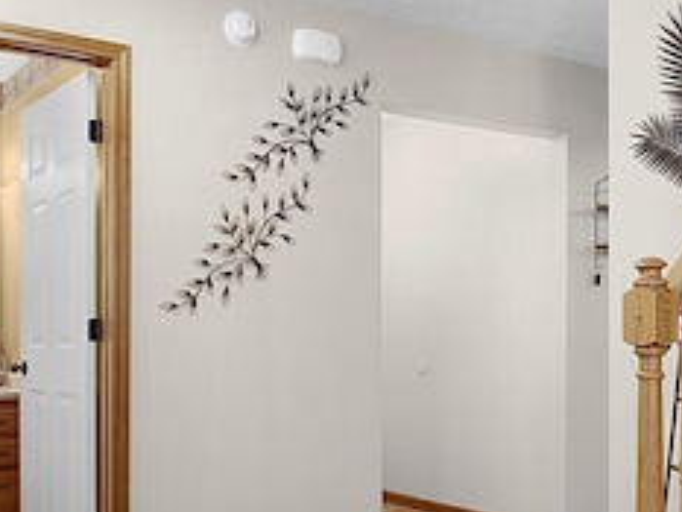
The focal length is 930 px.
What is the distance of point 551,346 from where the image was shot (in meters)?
5.00

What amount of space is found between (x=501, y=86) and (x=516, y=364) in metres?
1.50

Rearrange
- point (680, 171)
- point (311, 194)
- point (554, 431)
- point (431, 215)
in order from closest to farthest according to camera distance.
point (680, 171), point (311, 194), point (554, 431), point (431, 215)

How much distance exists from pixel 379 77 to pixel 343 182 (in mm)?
513

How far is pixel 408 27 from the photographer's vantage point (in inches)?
172

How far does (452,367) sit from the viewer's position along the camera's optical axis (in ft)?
18.5

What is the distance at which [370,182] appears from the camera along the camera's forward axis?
13.7ft

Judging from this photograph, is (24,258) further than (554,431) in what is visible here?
No

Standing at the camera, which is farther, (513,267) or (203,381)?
(513,267)

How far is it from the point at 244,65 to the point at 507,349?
232cm

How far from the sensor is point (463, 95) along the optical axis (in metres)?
4.54

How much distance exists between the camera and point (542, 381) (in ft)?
16.5

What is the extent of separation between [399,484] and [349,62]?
2903 mm

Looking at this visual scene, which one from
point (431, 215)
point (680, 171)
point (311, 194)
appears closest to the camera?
point (680, 171)

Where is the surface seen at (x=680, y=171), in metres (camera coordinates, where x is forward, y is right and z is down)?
(3.27, 1.11, -0.26)

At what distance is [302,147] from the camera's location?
13.0 ft

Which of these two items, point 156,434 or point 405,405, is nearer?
point 156,434

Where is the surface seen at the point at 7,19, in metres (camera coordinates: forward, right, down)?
(3.26, -1.18, -0.82)

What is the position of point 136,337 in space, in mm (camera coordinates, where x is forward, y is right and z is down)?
(3446, -784, 315)

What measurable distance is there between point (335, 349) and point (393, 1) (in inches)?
58.5

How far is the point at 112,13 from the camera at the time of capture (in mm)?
3514

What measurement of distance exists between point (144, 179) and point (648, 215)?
181cm

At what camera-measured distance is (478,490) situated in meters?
5.34
